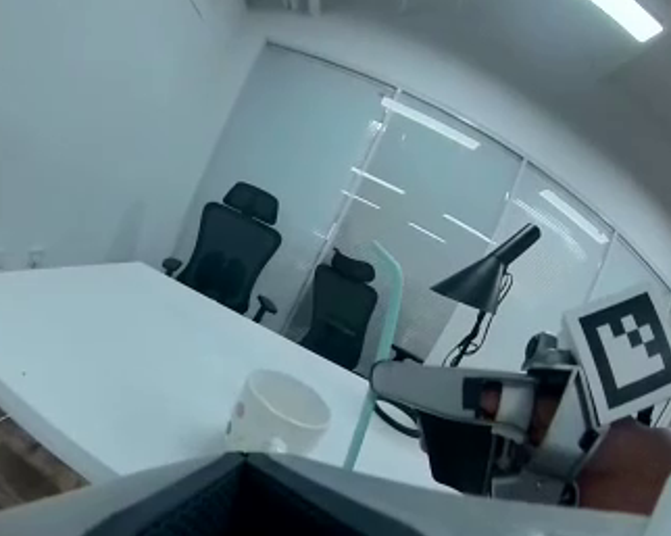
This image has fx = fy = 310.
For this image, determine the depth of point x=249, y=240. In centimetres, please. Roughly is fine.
about 177cm
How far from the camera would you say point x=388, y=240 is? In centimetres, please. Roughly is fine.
about 223cm
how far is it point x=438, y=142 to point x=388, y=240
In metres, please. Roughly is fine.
about 0.78m
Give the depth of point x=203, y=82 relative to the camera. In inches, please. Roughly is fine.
about 78in
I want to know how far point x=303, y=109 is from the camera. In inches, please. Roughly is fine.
about 87in
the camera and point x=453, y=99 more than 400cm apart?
no
